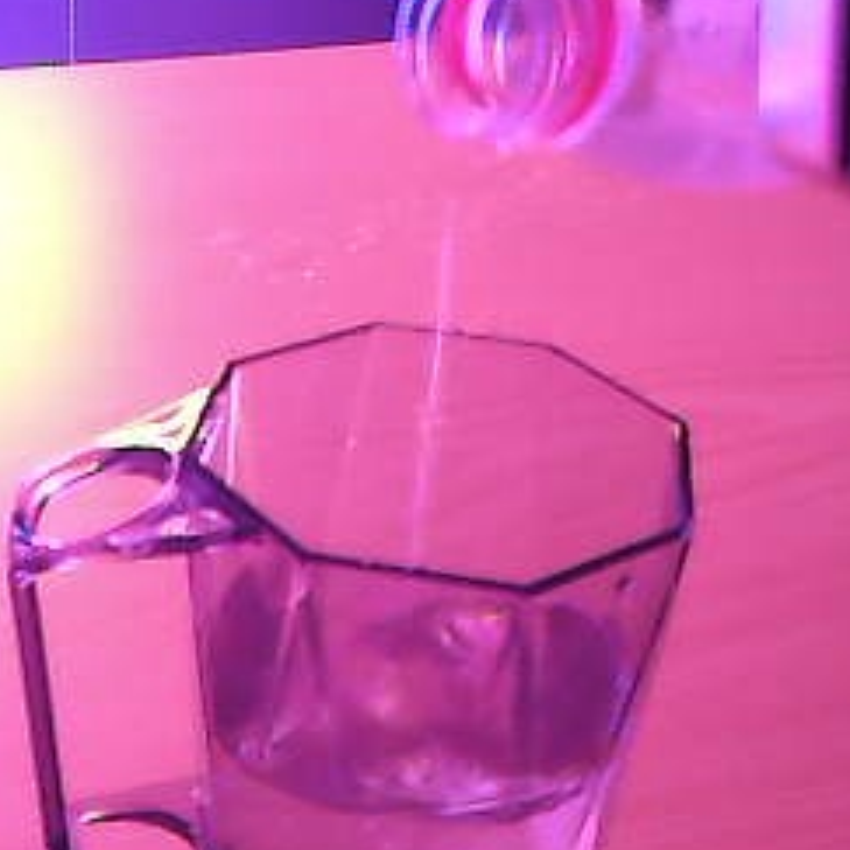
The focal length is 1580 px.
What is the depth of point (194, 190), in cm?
60.5
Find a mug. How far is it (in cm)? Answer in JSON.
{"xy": [431, 526], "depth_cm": 29.1}
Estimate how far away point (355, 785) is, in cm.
23.9
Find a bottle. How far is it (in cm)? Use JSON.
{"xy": [603, 29], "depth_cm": 23.6}
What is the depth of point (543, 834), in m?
0.247
